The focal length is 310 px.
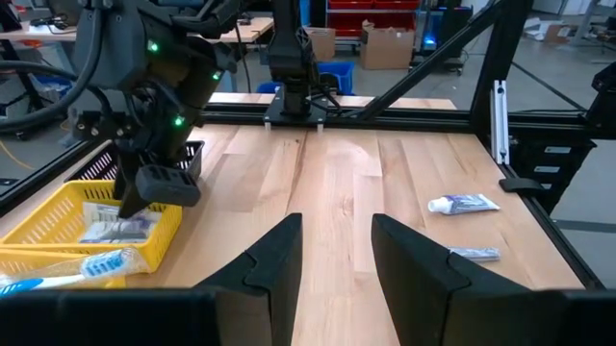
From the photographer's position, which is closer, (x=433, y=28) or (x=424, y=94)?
(x=424, y=94)

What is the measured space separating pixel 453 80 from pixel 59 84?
3928 mm

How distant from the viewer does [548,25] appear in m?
4.318

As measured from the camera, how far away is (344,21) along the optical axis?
163.01 inches

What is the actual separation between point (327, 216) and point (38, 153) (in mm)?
2746

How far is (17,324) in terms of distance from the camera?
0.115 feet

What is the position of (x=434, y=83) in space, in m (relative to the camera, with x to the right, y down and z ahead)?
(1.347, -1.008, 3.369)

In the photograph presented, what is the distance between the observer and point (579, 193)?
1824 millimetres

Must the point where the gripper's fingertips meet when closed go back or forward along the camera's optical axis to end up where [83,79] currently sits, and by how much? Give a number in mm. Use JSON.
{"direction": "forward", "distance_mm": 119}

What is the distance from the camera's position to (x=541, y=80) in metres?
3.158

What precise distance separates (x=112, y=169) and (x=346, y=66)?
216.0 centimetres

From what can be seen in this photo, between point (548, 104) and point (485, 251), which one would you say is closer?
point (485, 251)

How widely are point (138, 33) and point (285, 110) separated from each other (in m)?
0.417

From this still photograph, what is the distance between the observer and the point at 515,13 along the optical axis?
1.644 ft

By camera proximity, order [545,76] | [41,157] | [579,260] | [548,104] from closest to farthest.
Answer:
[579,260] < [41,157] < [548,104] < [545,76]

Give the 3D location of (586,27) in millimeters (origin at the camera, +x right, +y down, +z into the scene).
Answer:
(3630, -1954, 4061)

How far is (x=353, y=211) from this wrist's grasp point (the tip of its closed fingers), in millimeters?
323

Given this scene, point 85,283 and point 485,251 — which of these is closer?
point 85,283

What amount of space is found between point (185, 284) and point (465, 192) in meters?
0.398

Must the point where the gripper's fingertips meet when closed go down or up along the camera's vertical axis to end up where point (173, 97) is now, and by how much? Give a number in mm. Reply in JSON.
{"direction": "up", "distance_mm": 93}

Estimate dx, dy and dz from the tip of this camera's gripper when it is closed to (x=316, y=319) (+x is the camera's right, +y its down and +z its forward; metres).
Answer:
(-0.005, 0.119, 0.189)

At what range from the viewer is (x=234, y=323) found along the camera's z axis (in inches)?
1.66

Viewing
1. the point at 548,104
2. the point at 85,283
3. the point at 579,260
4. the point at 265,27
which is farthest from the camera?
the point at 548,104

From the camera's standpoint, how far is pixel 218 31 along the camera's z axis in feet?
0.969

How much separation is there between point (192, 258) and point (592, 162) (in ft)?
8.868

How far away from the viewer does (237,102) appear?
2.366 ft

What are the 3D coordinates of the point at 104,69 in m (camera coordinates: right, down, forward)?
(-0.161, -0.083, 0.240)
